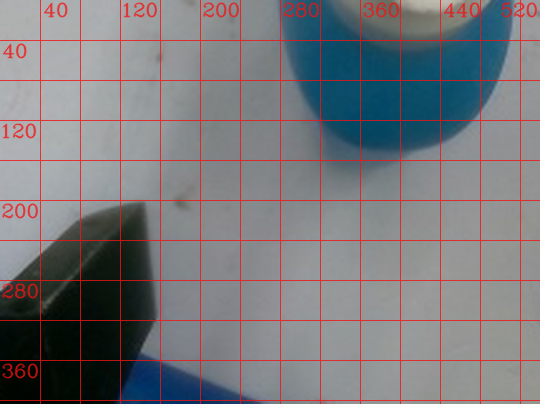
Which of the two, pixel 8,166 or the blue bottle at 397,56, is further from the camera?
pixel 8,166

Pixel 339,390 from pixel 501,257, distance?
0.111 m

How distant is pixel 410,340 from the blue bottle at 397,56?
0.214 m

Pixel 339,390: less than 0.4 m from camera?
yes

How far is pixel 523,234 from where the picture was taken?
0.277 m

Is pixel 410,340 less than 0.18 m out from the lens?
no

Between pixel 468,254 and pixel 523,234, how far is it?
0.030 m

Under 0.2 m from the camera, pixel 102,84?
no

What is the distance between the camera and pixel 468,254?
0.280 m

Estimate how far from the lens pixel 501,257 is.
0.278 m

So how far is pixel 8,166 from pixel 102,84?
0.068 m

